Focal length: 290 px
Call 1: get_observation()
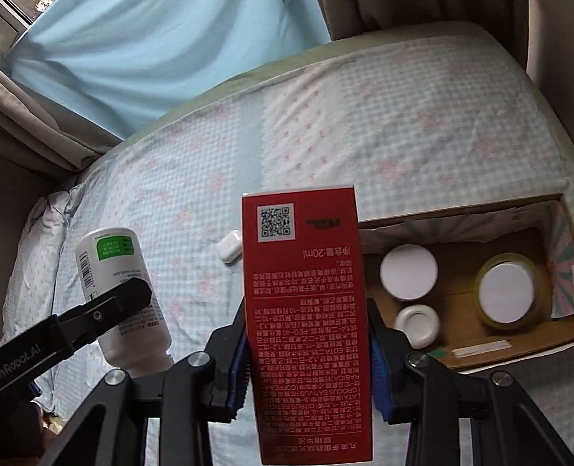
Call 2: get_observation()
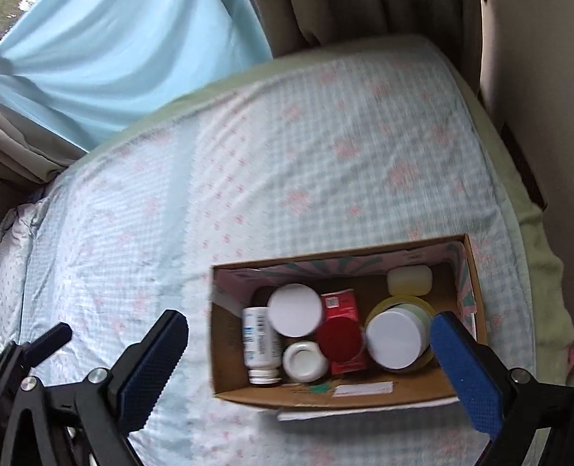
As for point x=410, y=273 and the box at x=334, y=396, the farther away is point x=410, y=273.
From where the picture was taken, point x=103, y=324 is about 0.551 m away.
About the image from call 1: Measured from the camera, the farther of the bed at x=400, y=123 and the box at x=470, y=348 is the bed.
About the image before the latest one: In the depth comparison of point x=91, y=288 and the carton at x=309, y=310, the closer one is the carton at x=309, y=310.
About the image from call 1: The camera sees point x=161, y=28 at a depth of 0.727 m.
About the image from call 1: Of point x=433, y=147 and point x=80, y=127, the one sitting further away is point x=80, y=127.
